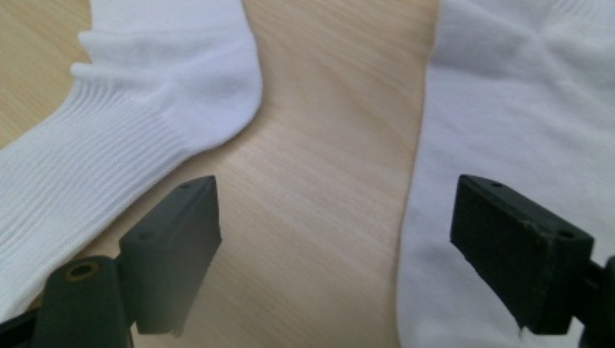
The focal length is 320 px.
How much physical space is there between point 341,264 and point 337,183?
3.3 cm

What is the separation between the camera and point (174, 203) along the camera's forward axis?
0.080 metres

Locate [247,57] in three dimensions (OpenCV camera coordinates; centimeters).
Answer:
(-3.0, -5.8, 15.7)

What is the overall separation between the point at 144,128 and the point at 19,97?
7.1 cm

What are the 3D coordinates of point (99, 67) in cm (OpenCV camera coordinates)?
(-10.7, -5.5, 16.1)

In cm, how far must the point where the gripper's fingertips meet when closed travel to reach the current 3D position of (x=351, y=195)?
2.2

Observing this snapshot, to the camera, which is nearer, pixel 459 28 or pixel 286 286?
pixel 286 286

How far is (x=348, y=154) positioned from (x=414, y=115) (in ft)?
0.115

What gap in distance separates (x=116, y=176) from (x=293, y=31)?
11.0 cm

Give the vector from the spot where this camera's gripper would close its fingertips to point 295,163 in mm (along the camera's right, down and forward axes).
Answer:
(-14, -11, 25)

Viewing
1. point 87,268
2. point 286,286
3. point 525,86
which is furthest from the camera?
point 525,86

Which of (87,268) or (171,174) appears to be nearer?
(87,268)

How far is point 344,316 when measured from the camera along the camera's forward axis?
117mm

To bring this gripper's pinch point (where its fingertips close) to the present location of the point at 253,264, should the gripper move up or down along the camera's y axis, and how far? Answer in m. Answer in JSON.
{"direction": "down", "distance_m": 0.030}

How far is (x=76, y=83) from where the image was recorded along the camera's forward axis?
159 mm

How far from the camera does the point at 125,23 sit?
170mm

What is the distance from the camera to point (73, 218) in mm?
135

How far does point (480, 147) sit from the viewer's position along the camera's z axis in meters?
0.135

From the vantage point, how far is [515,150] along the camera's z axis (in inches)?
5.25

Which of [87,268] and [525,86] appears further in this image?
[525,86]

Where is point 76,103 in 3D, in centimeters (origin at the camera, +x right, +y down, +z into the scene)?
(-11.5, -3.5, 15.5)

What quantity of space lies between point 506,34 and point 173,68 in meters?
0.165

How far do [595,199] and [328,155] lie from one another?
0.108 m

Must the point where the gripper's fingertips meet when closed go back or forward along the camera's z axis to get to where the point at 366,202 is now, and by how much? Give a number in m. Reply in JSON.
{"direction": "forward", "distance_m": 0.018}

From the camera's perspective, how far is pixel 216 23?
6.51 inches

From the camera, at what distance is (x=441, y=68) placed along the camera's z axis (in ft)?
0.487

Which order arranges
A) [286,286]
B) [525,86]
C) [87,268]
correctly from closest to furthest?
[87,268], [286,286], [525,86]
